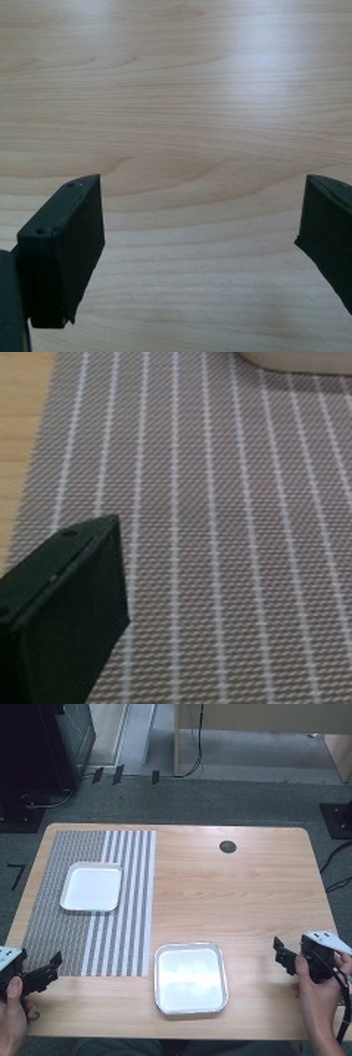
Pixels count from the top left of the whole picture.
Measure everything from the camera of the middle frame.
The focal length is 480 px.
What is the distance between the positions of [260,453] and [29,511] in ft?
0.274

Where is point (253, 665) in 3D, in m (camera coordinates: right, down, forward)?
(0.022, 0.039, 0.134)

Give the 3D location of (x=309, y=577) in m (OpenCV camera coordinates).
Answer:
(0.043, 0.016, 0.150)

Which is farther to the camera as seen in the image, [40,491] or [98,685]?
[40,491]

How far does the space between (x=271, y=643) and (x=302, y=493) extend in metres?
0.059

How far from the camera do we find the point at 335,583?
5.82 inches

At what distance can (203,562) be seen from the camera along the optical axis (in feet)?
0.509

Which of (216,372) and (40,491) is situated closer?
(40,491)

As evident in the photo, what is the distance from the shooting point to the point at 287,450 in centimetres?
18.3

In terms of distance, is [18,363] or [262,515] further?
[18,363]

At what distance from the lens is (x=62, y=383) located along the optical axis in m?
0.208

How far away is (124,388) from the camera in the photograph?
0.206 metres

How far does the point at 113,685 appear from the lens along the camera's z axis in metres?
0.134

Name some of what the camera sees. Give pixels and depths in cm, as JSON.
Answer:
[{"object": "placemat", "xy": [309, 535], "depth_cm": 15.9}]

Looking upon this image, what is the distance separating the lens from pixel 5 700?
0.230 ft

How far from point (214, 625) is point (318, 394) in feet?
0.387

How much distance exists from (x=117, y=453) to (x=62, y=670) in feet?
0.386

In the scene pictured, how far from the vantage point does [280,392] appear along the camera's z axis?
0.203m
